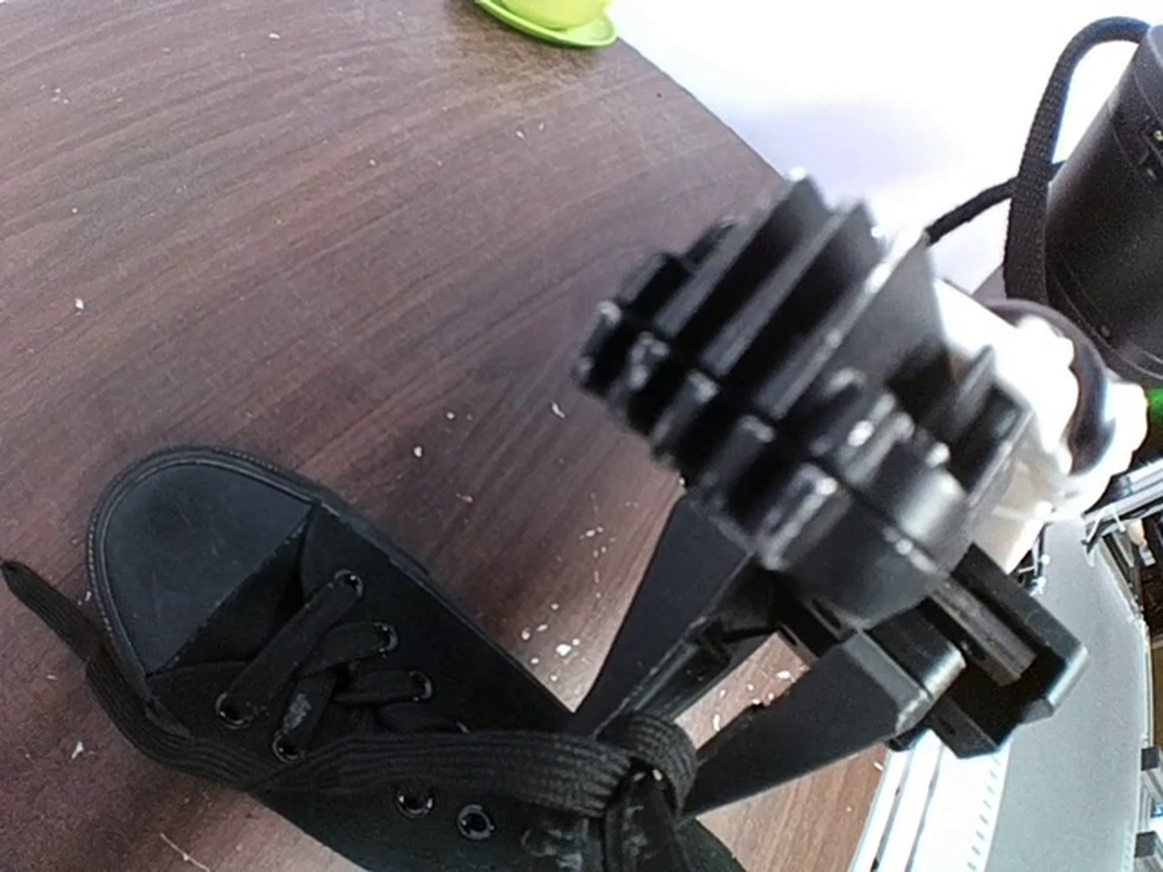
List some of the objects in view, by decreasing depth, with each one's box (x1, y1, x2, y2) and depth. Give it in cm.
- green saucer: [476, 0, 618, 47], 43.7 cm
- black sneaker: [4, 449, 740, 872], 13.2 cm

